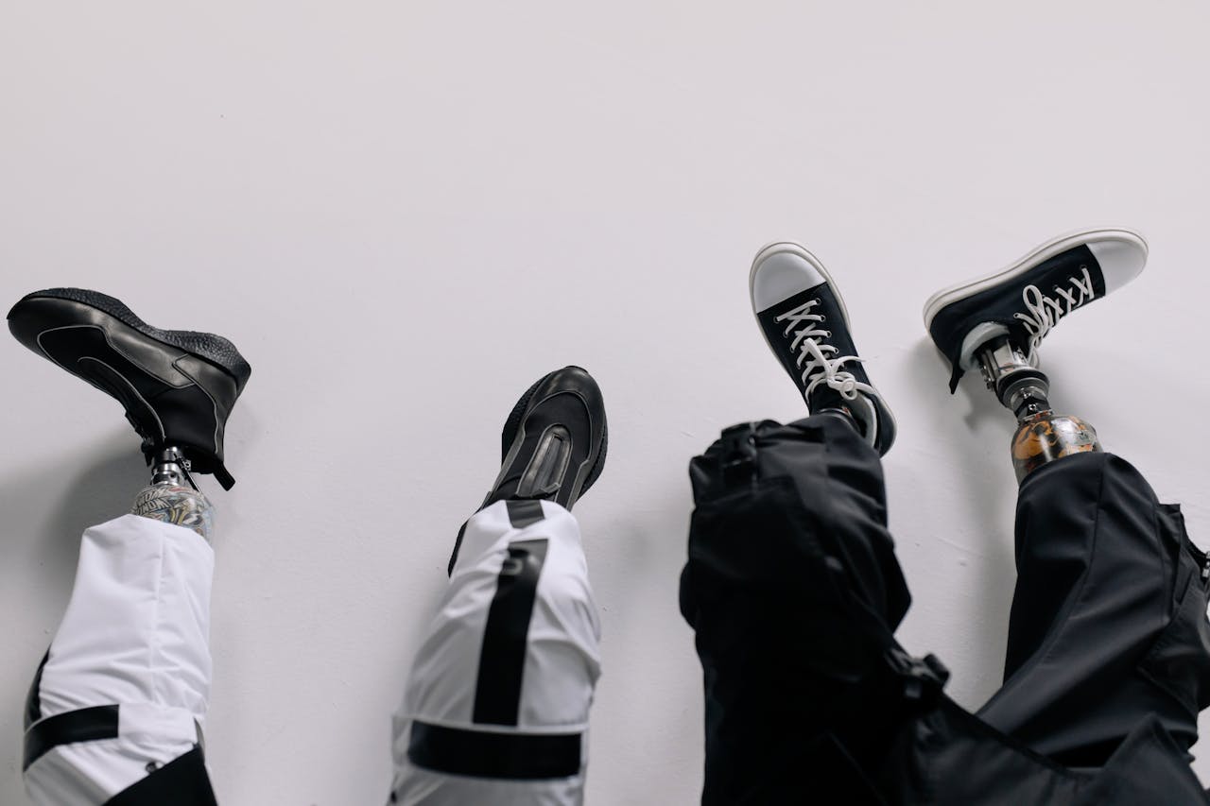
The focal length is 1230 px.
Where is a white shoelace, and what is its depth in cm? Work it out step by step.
Pixel: (820, 354)
Endpoints: (790, 310), (851, 400)
Size in pixels = √((851 − 790)² + (400 − 310)²) = 109 px
True size ≈ 13.2 cm
Distance from the camera = focal length × true size ÷ size in pixels = 1230 × 13.2 ÷ 109 = 149.0 cm
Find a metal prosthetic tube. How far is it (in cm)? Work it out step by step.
Pixel: (1032, 409)
Endpoints: (989, 341), (1063, 456)
Size in pixels = √((1063 − 989)² + (456 − 341)²) = 137 px
True size ≈ 16.3 cm
Distance from the camera = focal length × true size ÷ size in pixels = 1230 × 16.3 ÷ 137 = 146.3 cm
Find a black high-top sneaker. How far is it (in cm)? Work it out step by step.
Pixel: (142, 370)
Endpoints: (23, 298), (224, 423)
Size in pixels = √((224 − 23)² + (423 − 298)²) = 237 px
True size ≈ 27.9 cm
Distance from the camera = focal length × true size ÷ size in pixels = 1230 × 27.9 ÷ 237 = 144.8 cm
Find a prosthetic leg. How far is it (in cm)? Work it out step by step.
Pixel: (136, 569)
Endpoints: (121, 805), (143, 322)
Size in pixels = √((143 − 121)² + (805 − 322)²) = 484 px
True size ≈ 50.5 cm
Distance from the camera = focal length × true size ÷ size in pixels = 1230 × 50.5 ÷ 484 = 128.3 cm
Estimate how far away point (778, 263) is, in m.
1.536
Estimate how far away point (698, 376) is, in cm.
159.8
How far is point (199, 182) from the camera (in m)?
1.761
